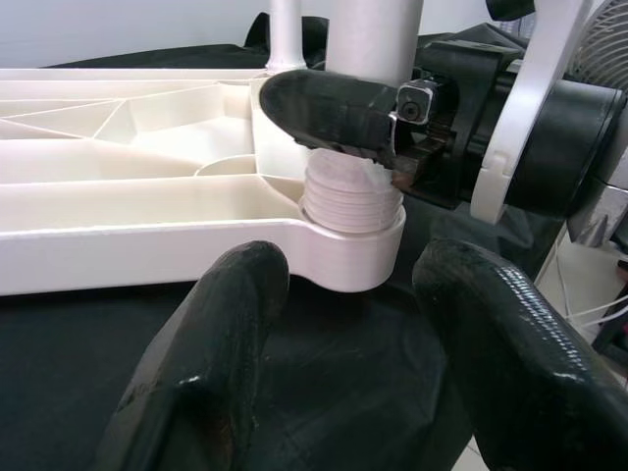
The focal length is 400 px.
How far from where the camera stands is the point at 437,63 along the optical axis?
0.455 ft

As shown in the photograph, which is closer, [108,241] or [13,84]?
[108,241]

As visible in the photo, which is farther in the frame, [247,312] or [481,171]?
[481,171]

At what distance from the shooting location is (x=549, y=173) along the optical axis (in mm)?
130

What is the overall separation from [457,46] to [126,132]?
0.906ft

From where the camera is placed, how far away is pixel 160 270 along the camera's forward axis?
19.9 centimetres

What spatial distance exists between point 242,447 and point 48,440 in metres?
0.129

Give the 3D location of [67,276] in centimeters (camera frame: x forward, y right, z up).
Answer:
(19.2, -12.3, -1.9)

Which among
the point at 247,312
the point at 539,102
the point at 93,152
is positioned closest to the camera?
the point at 247,312

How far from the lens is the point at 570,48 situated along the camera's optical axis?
12.0cm

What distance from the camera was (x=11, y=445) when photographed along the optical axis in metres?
0.148

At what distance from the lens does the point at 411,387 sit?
0.596 ft

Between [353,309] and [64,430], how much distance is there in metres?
0.137

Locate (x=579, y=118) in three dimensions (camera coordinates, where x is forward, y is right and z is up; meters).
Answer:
(0.124, 0.081, 0.037)

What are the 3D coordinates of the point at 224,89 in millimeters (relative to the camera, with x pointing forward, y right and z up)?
(382, -92, 142)

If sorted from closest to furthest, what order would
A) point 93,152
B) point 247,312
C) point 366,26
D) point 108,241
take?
point 247,312
point 366,26
point 108,241
point 93,152

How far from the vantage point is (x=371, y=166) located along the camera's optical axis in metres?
0.165

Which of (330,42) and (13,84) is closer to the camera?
(330,42)

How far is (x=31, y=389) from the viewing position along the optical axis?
0.544 feet

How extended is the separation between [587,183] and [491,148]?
3.4 centimetres

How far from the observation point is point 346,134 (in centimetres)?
14.4

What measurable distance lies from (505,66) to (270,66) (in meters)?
0.334

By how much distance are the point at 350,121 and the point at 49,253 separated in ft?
0.506
